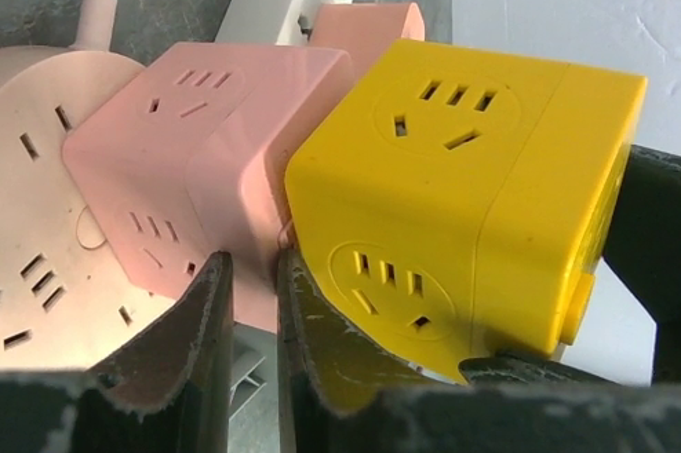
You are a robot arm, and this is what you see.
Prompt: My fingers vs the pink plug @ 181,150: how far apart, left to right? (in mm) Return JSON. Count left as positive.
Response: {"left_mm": 16}

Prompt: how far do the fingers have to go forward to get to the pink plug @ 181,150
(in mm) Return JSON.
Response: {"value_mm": 15}

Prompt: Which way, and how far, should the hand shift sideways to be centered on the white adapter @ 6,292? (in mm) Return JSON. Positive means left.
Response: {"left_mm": 60}

